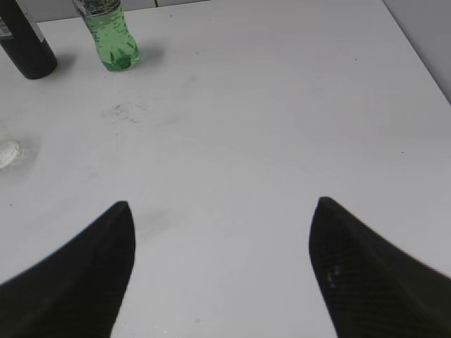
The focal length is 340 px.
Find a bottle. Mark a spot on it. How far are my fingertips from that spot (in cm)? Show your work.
Where the fingertips would meet: at (223, 228), depth ≈ 12.1 cm
Bottle: at (22, 41), depth ≈ 50.3 cm
Forward = object depth − fingertip depth = 50.3 − 12.1 = 38.2 cm
Right of the fingertips ≈ -29.3 cm
Down from the fingertips ≈ -19.0 cm
Total distance = √(forward² + right² + down²) = √(38.2² + (-29.3)² + (-19.0)²) = 51.8 cm
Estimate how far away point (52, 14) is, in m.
0.65
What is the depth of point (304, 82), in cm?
48.6
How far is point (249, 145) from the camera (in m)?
0.43
